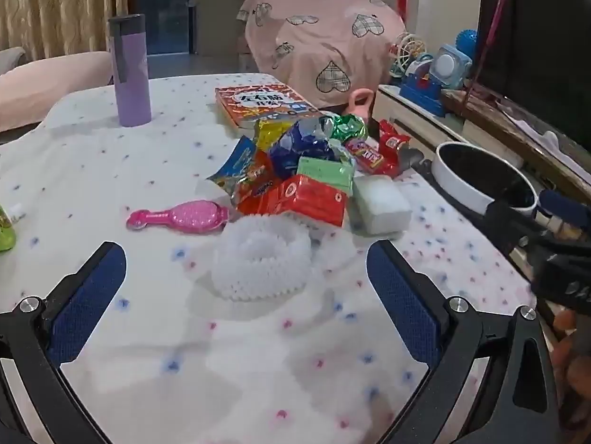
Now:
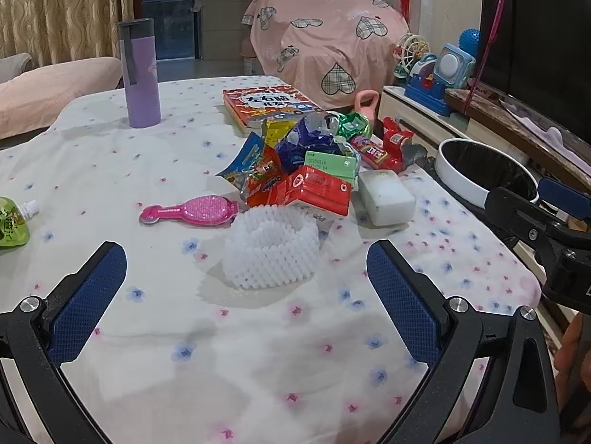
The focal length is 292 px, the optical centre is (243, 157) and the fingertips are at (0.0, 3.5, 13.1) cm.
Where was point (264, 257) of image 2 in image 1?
[254, 268]
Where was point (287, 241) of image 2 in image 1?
[278, 253]
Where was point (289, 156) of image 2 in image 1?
[282, 161]
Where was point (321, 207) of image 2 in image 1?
[314, 217]
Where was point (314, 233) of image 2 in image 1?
[306, 244]
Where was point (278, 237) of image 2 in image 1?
[269, 248]
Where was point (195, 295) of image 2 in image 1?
[182, 307]
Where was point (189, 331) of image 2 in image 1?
[176, 344]
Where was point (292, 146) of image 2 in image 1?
[285, 151]
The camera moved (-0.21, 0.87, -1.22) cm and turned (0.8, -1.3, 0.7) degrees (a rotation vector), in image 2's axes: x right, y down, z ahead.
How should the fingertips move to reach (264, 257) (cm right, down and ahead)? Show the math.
Match in image 1: (254, 268)
Lens distortion: too large to triangulate
Depth ≈ 21.5 cm
Right of the camera ≈ 1.6 cm
Down from the camera ≈ 7.7 cm
Offset = (right, down, depth) − fingertips = (1.6, 7.7, 21.5) − (0.0, 3.5, 13.1) = (1.6, 4.2, 8.4) cm
Between the fingers? no
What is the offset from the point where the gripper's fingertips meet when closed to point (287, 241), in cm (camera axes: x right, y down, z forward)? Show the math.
Match in image 1: (278, 253)
Lens distortion: too large to triangulate
Depth ≈ 21.5 cm
Right of the camera ≈ 3.3 cm
Down from the camera ≈ 6.4 cm
Offset = (right, down, depth) − fingertips = (3.3, 6.4, 21.5) − (0.0, 3.5, 13.1) = (3.3, 2.9, 8.4) cm
Between the fingers? no
